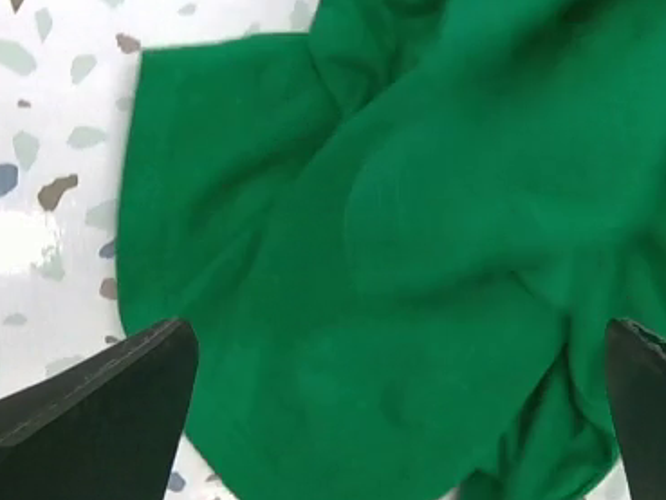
(1) How far is pixel x=462, y=392 from where the picture was taken?
a. 223 mm b. 326 mm
Solution: b. 326 mm
(2) Find the distance between pixel x=540, y=336 and the camera.
a. 328 mm b. 179 mm c. 1103 mm d. 602 mm
Solution: a. 328 mm
(3) How far is pixel x=230, y=298 from me, looking through this camera?
a. 1512 mm b. 544 mm c. 327 mm d. 907 mm
Solution: c. 327 mm
